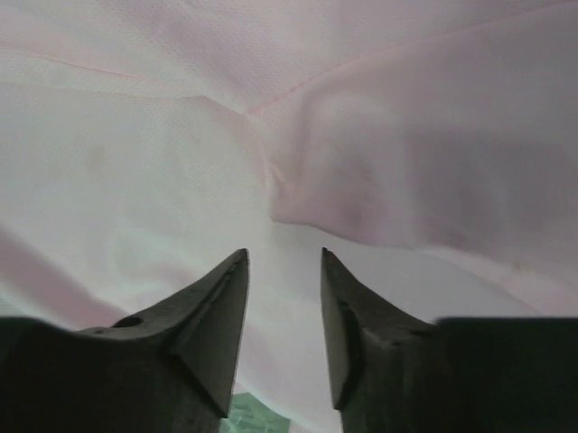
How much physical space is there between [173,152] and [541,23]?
0.500 feet

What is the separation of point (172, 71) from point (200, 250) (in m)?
0.092

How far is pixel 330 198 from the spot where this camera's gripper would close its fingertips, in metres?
0.038

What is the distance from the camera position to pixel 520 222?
156mm

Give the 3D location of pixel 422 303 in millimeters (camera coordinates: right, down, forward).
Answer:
(68, 48, 190)

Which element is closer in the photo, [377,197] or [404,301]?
[377,197]

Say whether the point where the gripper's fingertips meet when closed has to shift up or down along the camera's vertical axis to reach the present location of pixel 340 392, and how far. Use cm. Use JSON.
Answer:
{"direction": "down", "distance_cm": 2.3}

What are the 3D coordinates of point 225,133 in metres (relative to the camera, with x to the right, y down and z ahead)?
(-0.032, -0.036, 0.158)

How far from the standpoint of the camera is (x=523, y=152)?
0.140 meters

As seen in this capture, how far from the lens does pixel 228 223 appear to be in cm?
18.1

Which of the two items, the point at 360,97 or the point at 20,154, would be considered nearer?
the point at 360,97

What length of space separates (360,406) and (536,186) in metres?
0.128

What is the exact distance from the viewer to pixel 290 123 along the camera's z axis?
15.0 centimetres

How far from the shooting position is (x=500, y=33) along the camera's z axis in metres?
0.121

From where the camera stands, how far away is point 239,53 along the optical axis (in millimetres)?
139

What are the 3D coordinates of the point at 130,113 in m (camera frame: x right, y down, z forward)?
(-0.075, -0.046, 0.160)

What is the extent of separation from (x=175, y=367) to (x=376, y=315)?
4.3 cm

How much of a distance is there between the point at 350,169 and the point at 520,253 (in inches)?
3.53

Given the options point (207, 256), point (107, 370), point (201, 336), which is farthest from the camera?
point (207, 256)

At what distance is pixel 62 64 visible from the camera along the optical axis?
15.2cm

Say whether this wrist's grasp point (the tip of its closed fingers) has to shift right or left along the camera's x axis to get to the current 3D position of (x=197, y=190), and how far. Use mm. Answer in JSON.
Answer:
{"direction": "left", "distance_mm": 43}

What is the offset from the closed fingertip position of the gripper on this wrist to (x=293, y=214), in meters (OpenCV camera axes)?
(0.004, -0.019, 0.025)

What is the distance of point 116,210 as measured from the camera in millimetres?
191

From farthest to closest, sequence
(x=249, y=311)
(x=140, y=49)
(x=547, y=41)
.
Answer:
1. (x=249, y=311)
2. (x=140, y=49)
3. (x=547, y=41)

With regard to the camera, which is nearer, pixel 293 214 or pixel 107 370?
pixel 107 370

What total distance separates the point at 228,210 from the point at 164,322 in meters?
0.106

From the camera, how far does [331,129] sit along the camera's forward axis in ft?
0.489
